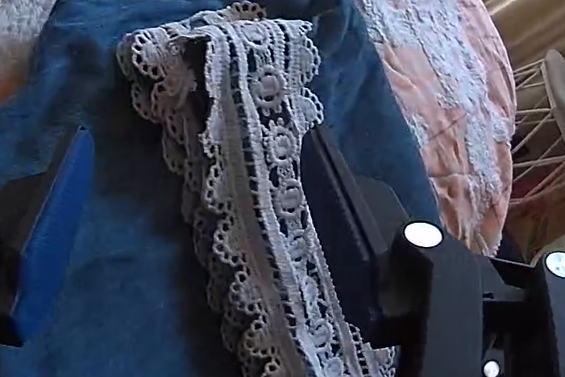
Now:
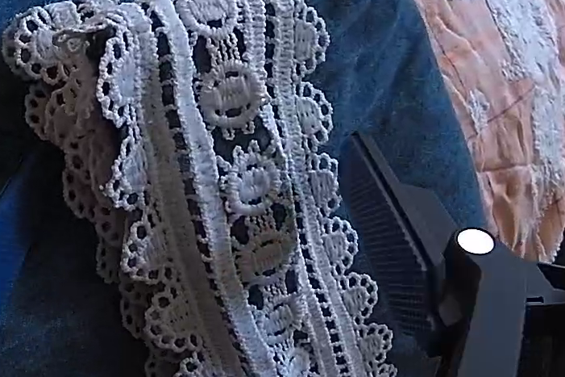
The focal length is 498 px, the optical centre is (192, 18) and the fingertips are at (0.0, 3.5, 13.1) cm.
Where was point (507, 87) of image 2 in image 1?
[442, 114]
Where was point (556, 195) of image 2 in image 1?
[492, 201]
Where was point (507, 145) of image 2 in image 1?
[445, 158]
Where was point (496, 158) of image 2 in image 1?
[437, 167]
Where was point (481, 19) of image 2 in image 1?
[419, 62]
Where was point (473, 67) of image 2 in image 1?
[414, 98]
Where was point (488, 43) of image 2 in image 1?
[426, 81]
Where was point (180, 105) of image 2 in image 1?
[242, 89]
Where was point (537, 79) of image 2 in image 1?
[469, 109]
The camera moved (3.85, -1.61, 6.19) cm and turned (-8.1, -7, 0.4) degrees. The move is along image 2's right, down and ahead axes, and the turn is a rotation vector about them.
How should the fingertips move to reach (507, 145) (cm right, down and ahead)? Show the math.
In image 1: (445, 158)
Lens distortion: significant, but it mostly cancels in the depth
Without the rotation = (445, 158) rotated by (8.1, 7, -0.4) degrees = (519, 90)
Disparity in y = 90 − 145 = -55 px
Pixels from centre = 90 − 18 = 72 px
Depth = (focal length × move down − pixels from centre × move ahead) / disparity = (498 × (-1.61) − 72 × 6.19) / (-55) = (-801.78 − 445.68) / (-55) = -1247.46 / (-55) = 22.7 cm
Right of the camera ≈ 17.3 cm
Down from the camera ≈ 7.0 cm
Offset = (right, down, depth) − fingertips = (17.3, 7.0, 22.7) − (0.0, 3.5, 13.1) = (17.3, 3.5, 9.6) cm
Is that point where the fingertips would close? no
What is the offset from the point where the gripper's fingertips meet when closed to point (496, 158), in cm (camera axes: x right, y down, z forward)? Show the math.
In image 1: (437, 167)
Lens distortion: significant, but it mostly cancels in the depth
Without the rotation = (437, 167) rotated by (8.1, 7, -0.4) degrees = (509, 99)
Disparity in y = 99 − 158 = -59 px
Pixels from centre = 99 − 18 = 81 px
Depth = (focal length × move down − pixels from centre × move ahead) / disparity = (498 × (-1.61) − 81 × 6.19) / (-59) = (-801.78 − 501.39) / (-59) = -1303.17 / (-59) = 22.1 cm
Right of the camera ≈ 16.2 cm
Down from the camera ≈ 7.4 cm
Offset = (right, down, depth) − fingertips = (16.2, 7.4, 22.1) − (0.0, 3.5, 13.1) = (16.2, 3.9, 9.0) cm
Is that point where the fingertips would close? no
